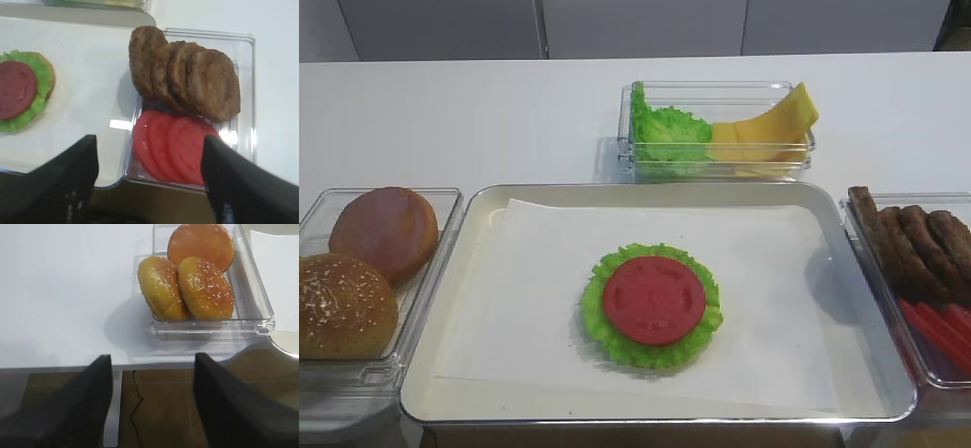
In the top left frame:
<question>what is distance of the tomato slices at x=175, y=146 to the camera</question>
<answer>Roughly 0.242 m.</answer>
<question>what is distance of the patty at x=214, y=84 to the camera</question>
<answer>Roughly 0.268 m.</answer>
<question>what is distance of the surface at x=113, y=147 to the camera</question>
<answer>Roughly 0.294 m.</answer>
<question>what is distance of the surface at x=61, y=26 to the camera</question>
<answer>Roughly 0.380 m.</answer>
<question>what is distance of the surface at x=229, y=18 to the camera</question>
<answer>Roughly 0.357 m.</answer>
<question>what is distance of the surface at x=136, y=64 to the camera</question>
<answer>Roughly 0.250 m.</answer>
